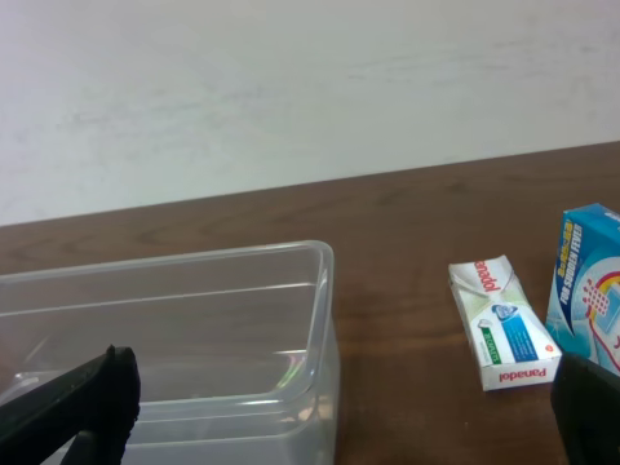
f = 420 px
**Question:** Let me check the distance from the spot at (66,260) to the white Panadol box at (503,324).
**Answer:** ~51.3 cm.

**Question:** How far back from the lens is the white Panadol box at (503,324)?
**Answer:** ~26.7 cm.

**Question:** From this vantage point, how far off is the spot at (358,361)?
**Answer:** ~30.7 cm.

